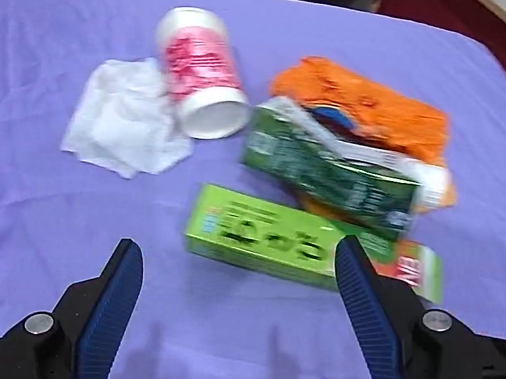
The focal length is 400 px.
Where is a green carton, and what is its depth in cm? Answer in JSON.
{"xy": [243, 231], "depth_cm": 23.3}
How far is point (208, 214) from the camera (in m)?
0.238
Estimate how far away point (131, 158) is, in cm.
28.1
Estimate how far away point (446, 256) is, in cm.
26.0
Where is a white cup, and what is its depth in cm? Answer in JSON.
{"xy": [211, 105], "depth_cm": 27.2}
